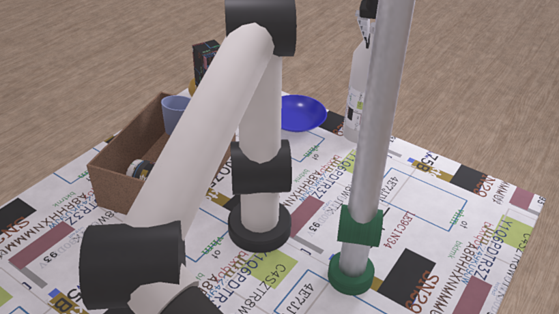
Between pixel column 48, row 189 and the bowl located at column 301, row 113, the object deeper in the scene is the bowl located at column 301, row 113.
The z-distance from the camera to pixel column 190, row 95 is 1.46m.
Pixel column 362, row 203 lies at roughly 0.89m from the camera.
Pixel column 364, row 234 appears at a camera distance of 0.90m.
